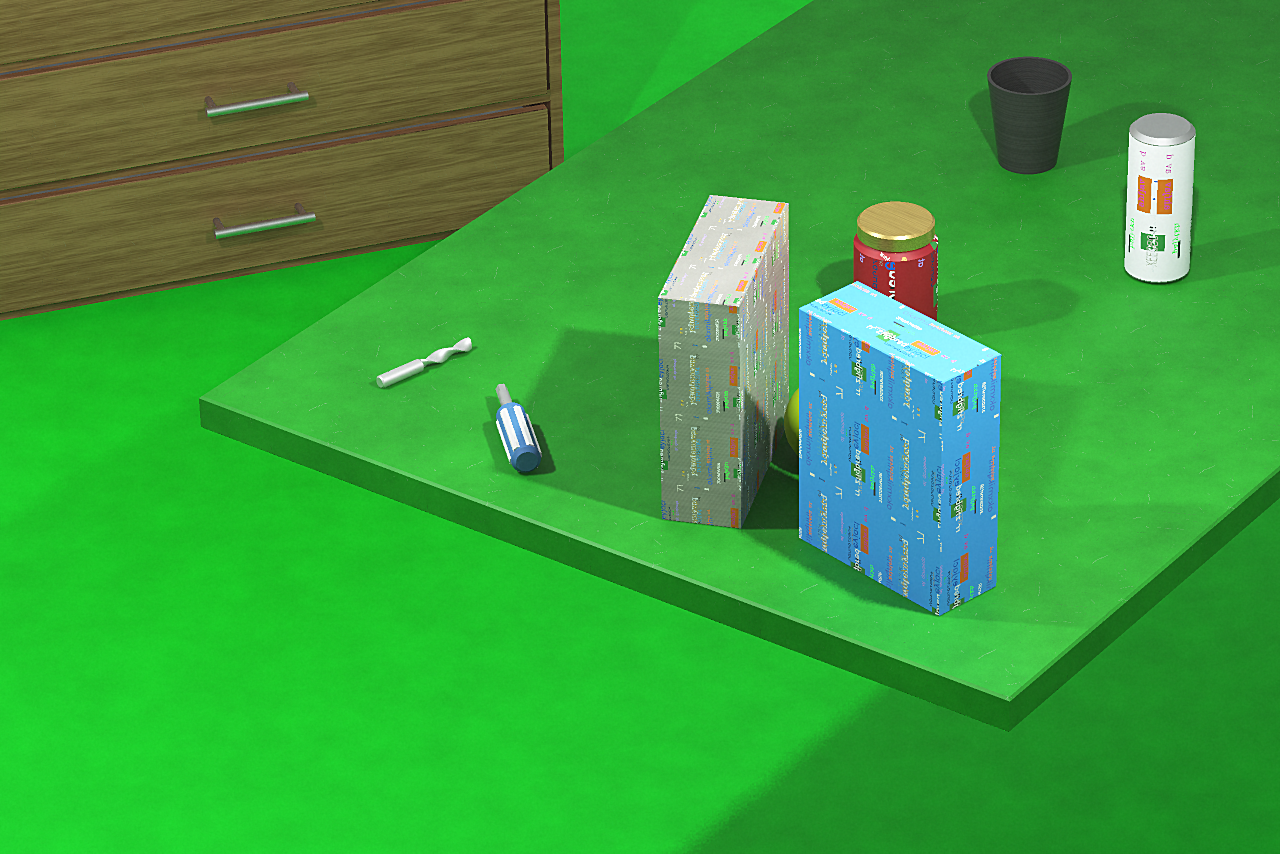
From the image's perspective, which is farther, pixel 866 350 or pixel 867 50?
pixel 867 50

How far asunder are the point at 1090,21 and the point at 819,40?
0.25 metres

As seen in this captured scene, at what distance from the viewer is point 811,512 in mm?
3805

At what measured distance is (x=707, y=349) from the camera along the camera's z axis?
3.77m

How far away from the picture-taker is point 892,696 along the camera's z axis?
4.93 metres

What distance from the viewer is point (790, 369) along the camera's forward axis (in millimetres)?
4046

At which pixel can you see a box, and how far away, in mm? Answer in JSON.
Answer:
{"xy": [899, 446], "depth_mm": 3695}

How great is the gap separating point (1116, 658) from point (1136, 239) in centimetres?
93.1

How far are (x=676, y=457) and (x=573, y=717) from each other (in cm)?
112.4

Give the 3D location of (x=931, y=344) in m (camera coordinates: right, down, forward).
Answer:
(0.210, -0.060, 3.677)

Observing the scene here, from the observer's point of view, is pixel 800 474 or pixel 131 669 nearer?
pixel 800 474

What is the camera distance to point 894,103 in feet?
14.56

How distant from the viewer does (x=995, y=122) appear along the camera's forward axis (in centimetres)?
431.2

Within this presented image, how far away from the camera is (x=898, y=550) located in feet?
12.27

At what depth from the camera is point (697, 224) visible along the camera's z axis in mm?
3850

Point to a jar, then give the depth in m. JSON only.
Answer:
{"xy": [898, 254], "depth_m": 4.033}

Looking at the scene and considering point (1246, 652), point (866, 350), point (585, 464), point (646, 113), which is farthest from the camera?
point (1246, 652)

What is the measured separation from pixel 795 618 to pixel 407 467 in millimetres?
367

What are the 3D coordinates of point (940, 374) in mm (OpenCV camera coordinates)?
(215, -38, 3640)
